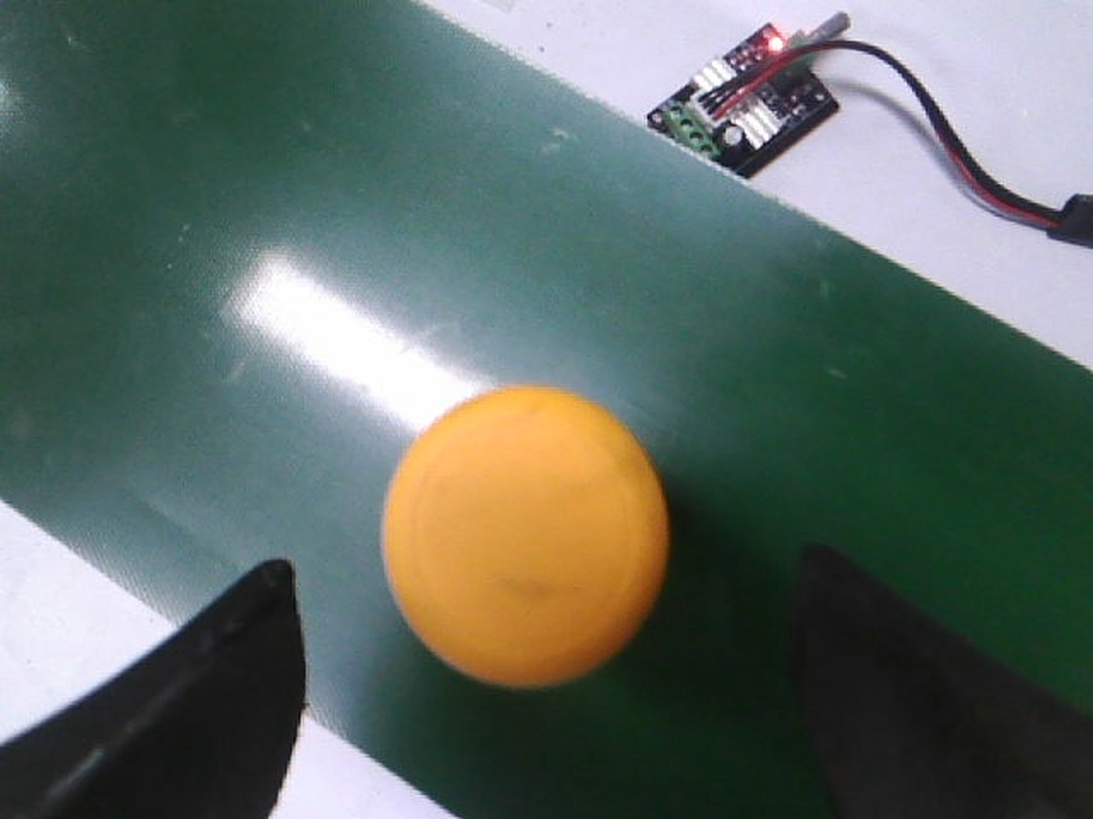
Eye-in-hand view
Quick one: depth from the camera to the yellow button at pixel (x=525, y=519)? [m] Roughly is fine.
0.12 m
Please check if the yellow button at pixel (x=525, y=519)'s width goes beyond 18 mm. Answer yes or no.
Yes
